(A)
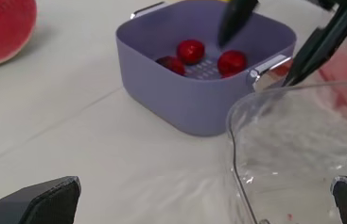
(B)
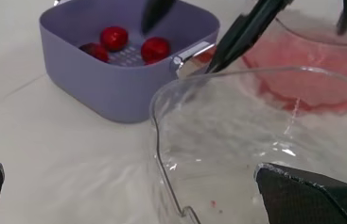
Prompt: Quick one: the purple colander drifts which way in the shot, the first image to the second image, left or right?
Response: left

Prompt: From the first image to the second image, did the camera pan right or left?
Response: right

